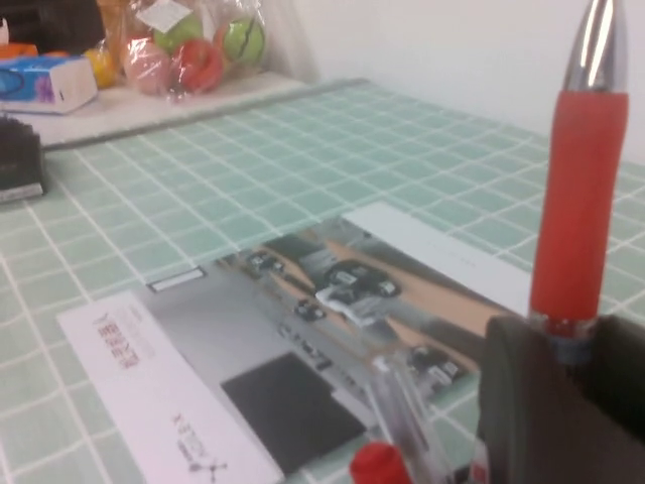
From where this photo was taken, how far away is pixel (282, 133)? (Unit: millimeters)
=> 761 millimeters, roughly.
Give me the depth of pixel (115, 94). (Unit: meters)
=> Somewhere near 0.992 meters.
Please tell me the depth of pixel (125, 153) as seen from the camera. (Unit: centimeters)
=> Roughly 72.4 centimeters from the viewpoint.
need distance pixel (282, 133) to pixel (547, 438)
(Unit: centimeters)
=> It comes to 71.6 centimeters.
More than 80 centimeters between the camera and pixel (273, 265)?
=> no
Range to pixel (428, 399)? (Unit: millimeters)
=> Estimated at 318 millimeters.
